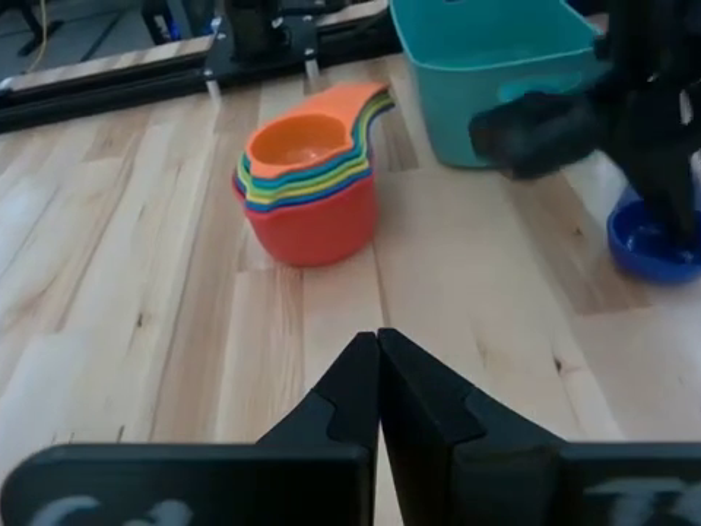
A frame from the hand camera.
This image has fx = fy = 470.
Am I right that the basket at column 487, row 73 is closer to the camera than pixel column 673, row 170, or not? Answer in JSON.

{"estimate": false}

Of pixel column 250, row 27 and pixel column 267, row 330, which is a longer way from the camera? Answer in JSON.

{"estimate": "pixel column 250, row 27"}

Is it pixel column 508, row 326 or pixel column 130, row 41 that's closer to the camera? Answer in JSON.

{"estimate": "pixel column 508, row 326"}

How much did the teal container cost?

Can't tell from the photo.

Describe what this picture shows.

A black gripper is in front of a wooden table holding a stack of colorful measuring cups and a teal container, while another black gripper reaches toward a blue cup on the right.

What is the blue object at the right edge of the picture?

A blue cup, likely a measuring cup.

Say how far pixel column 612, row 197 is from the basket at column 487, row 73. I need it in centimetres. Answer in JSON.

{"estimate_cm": 10.8}

